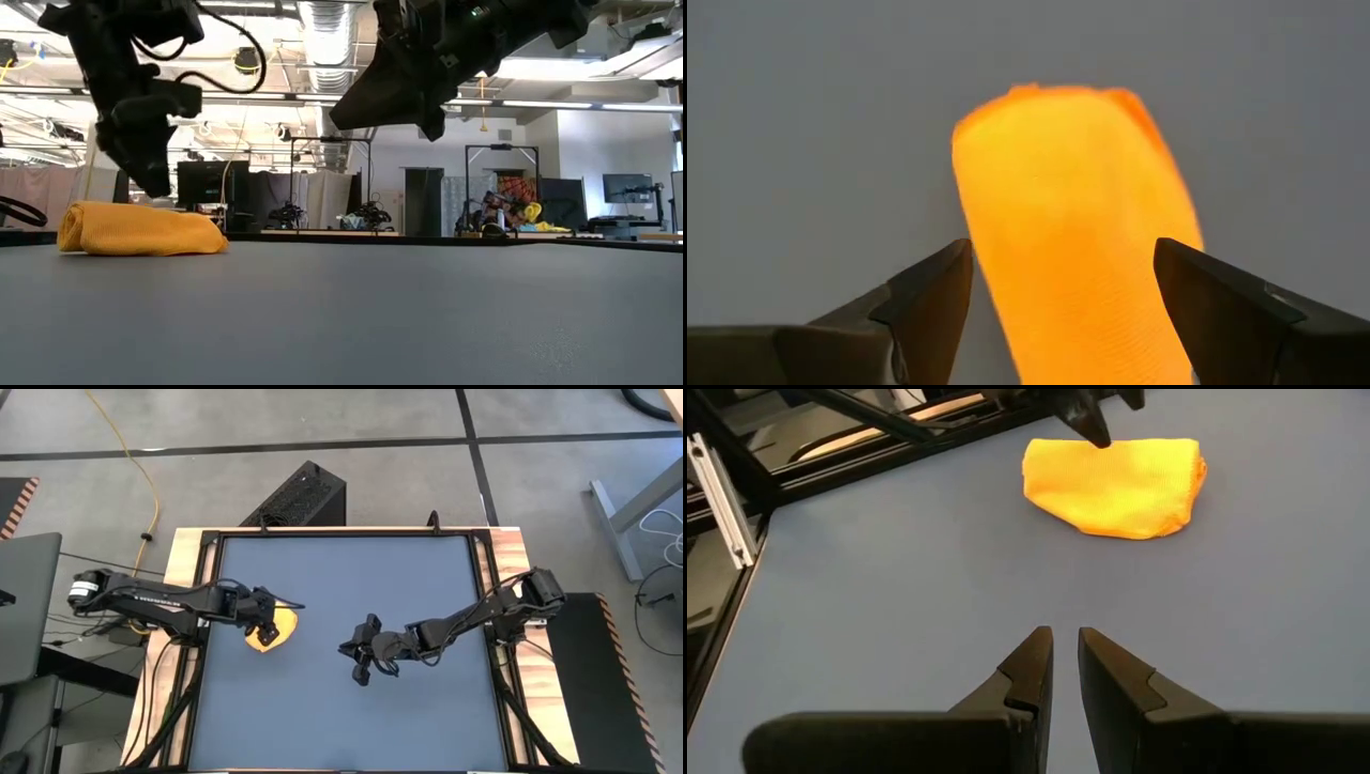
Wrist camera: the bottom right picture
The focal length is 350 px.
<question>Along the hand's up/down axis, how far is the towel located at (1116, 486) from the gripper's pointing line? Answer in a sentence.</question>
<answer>Jog 1.1 inches up.</answer>
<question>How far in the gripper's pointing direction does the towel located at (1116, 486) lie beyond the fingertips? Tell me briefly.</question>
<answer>9.1 inches from the fingertips.</answer>
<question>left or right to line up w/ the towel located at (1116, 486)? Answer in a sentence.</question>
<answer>I'm going with right.</answer>
